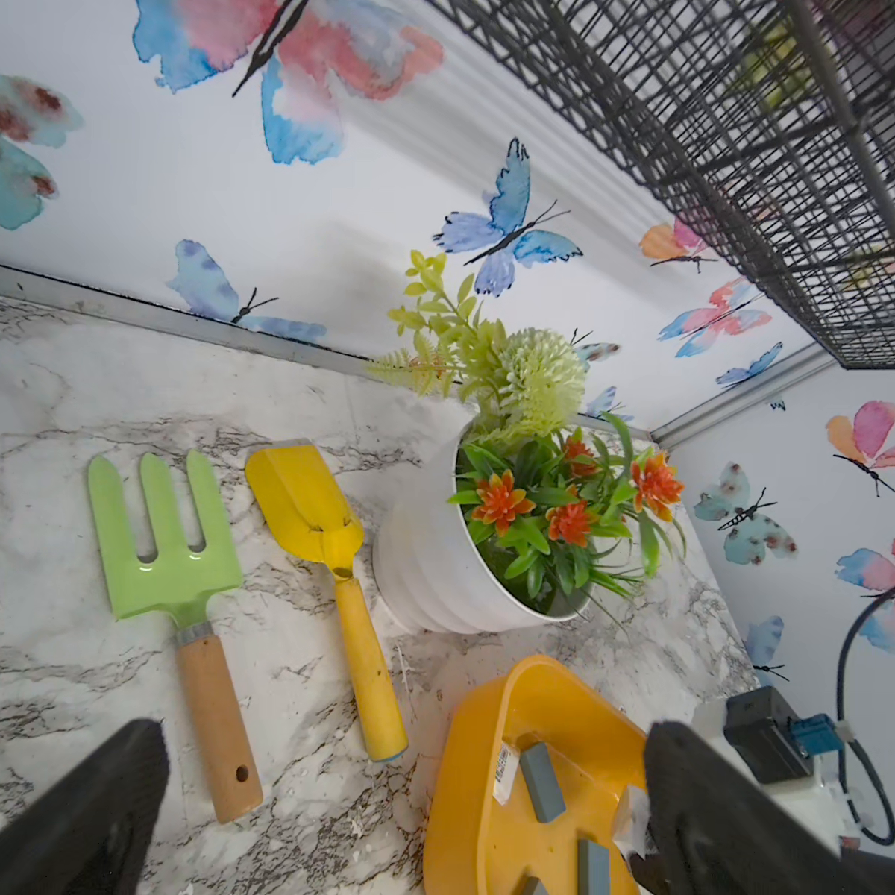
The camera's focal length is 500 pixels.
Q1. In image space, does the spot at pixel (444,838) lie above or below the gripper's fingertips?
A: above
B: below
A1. B

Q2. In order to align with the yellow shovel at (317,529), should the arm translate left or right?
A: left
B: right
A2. A

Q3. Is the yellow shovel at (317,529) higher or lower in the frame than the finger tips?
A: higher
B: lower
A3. A

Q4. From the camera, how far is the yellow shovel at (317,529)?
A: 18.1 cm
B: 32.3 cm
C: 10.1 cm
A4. B

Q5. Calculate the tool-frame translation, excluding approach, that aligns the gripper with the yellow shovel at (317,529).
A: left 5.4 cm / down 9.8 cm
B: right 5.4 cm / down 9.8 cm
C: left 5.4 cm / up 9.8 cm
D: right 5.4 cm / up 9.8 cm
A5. A

